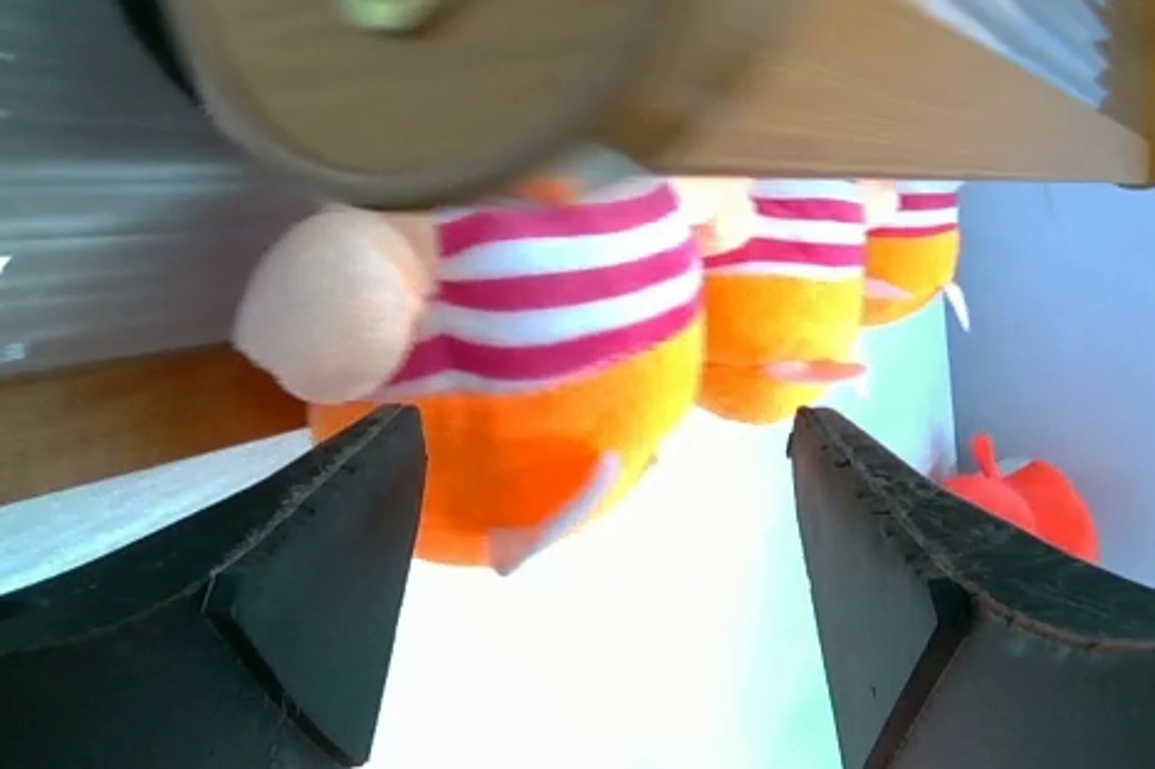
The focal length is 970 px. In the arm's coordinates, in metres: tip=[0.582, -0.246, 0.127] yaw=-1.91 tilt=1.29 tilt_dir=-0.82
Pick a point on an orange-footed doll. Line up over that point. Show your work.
Orange-footed doll: at (535, 327)
Spot straight below the gripper: (469, 423)
Gap right in the image ≈ 0.005 m
Gap up in the image ≈ 0.017 m
Image right, in the arm's axes = (cos(yaw), sin(yaw)) = (cos(-1.91), sin(-1.91)) = (-0.333, -0.943)
Image up, in the arm's axes = (-sin(yaw), cos(yaw)) = (0.943, -0.333)
Move = gap right × image right + gap up × image up = 0.005 × (-0.333, -0.943) + 0.017 × (0.943, -0.333) = (0.014, -0.010) m
Goal = tip + move = (0.582, -0.246) + (0.014, -0.010) = (0.596, -0.256) m
Distance to move = √(0.014² + (-0.010)²) = 0.017 m
Lined up before the move (within 0.02 m)? 0.017 < 0.02, so yes
